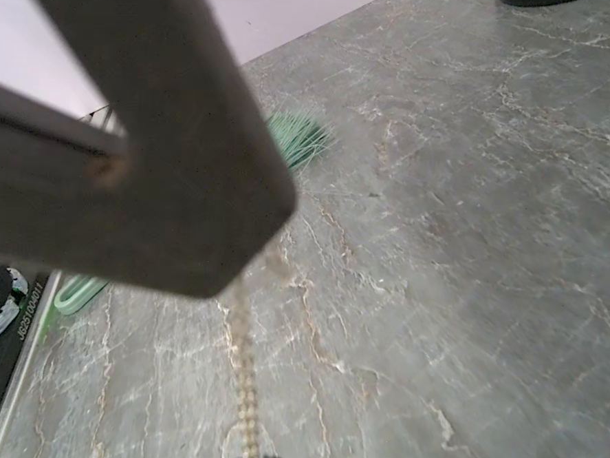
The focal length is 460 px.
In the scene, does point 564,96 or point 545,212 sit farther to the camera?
point 564,96

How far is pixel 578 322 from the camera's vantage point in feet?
0.557

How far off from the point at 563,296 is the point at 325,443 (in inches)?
3.86

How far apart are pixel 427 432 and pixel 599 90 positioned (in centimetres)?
19.0

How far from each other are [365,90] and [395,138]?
0.070 m

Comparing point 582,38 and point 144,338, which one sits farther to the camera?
point 582,38

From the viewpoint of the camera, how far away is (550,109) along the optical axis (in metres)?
0.254

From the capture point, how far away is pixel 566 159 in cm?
22.5

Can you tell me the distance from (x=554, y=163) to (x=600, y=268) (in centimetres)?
6.0

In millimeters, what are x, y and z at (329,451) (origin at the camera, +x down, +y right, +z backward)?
(72, 8, -163)

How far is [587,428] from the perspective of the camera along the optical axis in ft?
0.480

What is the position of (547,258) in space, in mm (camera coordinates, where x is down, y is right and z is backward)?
(11, 92, -192)

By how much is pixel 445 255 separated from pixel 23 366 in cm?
23.4

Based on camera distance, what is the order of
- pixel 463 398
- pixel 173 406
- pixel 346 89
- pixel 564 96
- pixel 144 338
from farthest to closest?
1. pixel 346 89
2. pixel 564 96
3. pixel 144 338
4. pixel 173 406
5. pixel 463 398

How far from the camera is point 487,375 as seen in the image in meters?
0.166

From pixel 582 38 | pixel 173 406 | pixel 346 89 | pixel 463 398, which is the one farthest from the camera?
pixel 346 89

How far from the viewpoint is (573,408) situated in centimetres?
15.1

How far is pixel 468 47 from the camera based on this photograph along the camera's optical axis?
328mm

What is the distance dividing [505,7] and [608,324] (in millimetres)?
258

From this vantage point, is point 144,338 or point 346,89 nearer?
point 144,338

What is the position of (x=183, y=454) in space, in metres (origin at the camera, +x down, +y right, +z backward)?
(0.083, -0.049, -0.180)

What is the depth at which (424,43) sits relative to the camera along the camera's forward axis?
0.356 metres

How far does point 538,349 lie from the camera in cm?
16.7
